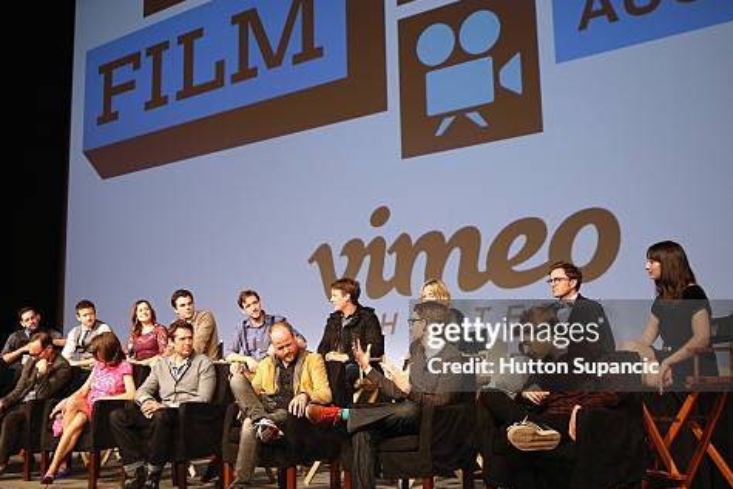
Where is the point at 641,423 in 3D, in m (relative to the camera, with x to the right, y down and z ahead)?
(1.01, 0.66, 2.97)

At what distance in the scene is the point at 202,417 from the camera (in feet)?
13.2

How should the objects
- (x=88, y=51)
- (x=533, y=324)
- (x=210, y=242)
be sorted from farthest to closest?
(x=88, y=51) > (x=210, y=242) > (x=533, y=324)

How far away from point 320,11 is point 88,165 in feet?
8.99

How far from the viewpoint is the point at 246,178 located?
5.80m

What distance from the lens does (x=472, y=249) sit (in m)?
4.64

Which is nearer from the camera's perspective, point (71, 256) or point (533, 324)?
point (533, 324)

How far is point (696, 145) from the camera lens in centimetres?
397

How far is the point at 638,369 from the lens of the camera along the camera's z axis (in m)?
3.20

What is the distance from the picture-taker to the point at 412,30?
5008 mm

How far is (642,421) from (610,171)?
5.33 ft

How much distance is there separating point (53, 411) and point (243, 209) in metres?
2.01

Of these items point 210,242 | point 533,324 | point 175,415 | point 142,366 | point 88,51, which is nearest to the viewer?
point 533,324

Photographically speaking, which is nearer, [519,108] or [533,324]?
[533,324]

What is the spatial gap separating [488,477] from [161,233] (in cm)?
400

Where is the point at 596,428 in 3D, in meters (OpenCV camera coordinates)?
(0.81, 0.65, 2.84)

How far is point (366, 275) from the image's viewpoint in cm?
501

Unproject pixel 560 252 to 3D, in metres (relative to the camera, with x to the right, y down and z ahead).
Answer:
(1.04, 0.04, 4.31)

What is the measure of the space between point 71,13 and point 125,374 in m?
4.46

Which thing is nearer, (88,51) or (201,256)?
(201,256)

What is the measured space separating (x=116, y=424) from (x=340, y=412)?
1292 millimetres

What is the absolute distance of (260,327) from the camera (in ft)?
16.0

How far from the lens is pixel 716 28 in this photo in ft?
13.1
